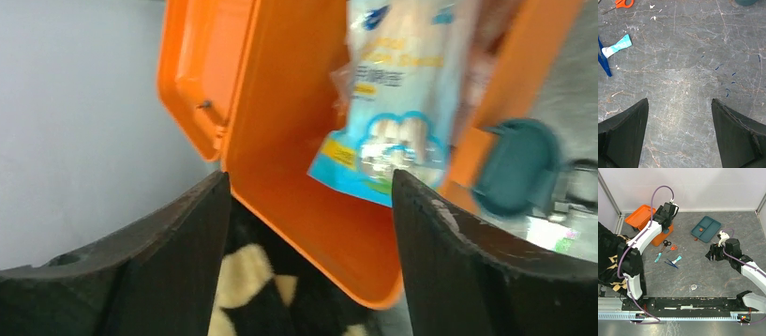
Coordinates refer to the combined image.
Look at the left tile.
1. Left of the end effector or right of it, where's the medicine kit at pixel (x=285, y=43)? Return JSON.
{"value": "left"}
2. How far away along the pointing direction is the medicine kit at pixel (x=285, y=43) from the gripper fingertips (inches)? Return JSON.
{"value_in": 5.8}
